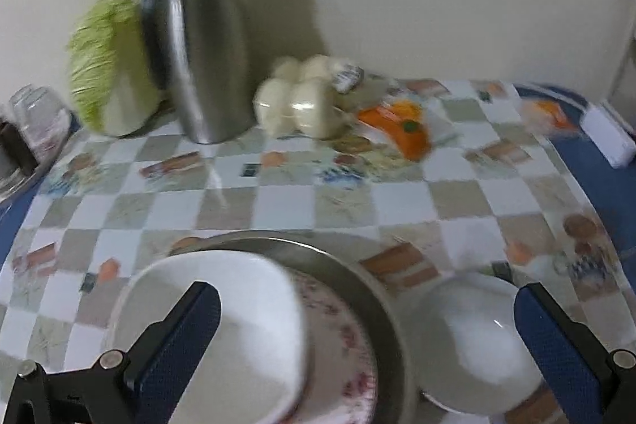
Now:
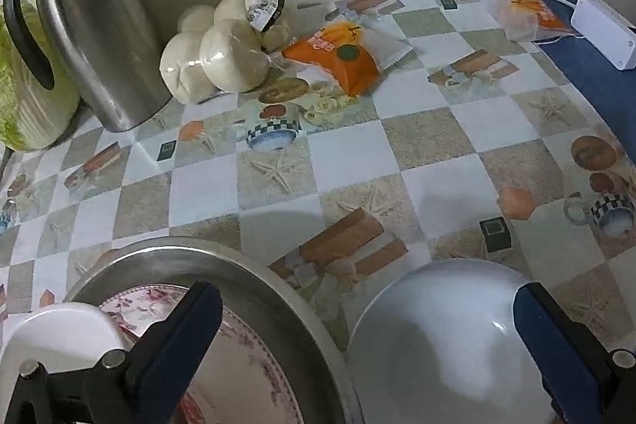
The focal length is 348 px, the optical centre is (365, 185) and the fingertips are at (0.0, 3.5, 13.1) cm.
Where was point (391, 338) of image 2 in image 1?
[425, 329]
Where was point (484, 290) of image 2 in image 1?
[494, 300]
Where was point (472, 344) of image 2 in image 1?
[481, 338]
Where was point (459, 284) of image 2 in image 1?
[477, 294]
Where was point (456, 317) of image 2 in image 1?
[472, 318]
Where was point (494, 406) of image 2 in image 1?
[493, 386]
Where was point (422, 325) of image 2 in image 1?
[448, 321]
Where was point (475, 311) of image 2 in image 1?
[486, 315]
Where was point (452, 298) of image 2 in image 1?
[470, 304]
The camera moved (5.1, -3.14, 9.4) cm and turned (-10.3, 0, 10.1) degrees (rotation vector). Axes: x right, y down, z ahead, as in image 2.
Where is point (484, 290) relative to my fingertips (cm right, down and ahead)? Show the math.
In image 1: (494, 300)
Lens distortion: large, but it has little effect on this depth
With the camera's turn undone = (494, 300) rotated by (10.3, 0, -10.1) degrees = (502, 211)
Parallax in y = 211 - 290 = -79 px
Pixels from centre = 211 - 185 = 26 px
Depth = (focal length * move down - pixels from centre * move ahead) / parallax = (348 * (-3.14) - 26 * 9.4) / (-79) = (-1092.72 - 244.4) / (-79) = -1337.12 / (-79) = 16.9 cm
Right of the camera: about 6.2 cm
Down from the camera: about 5.5 cm
From the fingertips = (right, down, depth) - fingertips = (6.2, 5.5, 16.9) - (0.0, 3.5, 13.1) = (6.2, 2.0, 3.8) cm
Between the fingers? no
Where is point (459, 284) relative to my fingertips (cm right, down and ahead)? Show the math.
In image 1: (477, 294)
Lens distortion: small
With the camera's turn undone = (477, 294) rotated by (10.3, 0, -10.1) degrees = (485, 208)
Parallax in y = 208 - 284 = -76 px
Pixels from centre = 208 - 185 = 23 px
Depth = (focal length * move down - pixels from centre * move ahead) / parallax = (348 * (-3.14) - 23 * 9.4) / (-76) = (-1092.72 - 216.2) / (-76) = -1308.92 / (-76) = 17.2 cm
Right of the camera: about 4.9 cm
Down from the camera: about 5.1 cm
From the fingertips = (right, down, depth) - fingertips = (4.9, 5.1, 17.2) - (0.0, 3.5, 13.1) = (4.9, 1.6, 4.1) cm
Between the fingers? no
